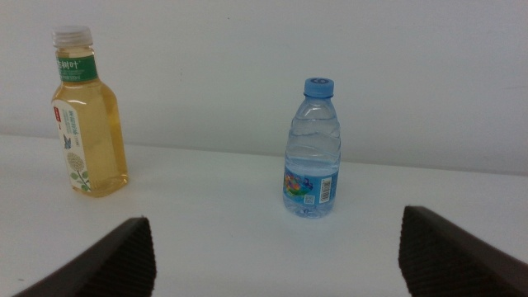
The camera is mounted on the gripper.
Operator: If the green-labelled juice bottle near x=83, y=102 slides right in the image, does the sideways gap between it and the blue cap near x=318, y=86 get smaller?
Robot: Yes.
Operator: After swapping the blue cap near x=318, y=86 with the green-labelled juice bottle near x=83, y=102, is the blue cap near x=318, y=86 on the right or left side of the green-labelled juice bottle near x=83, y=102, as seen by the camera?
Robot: Left.
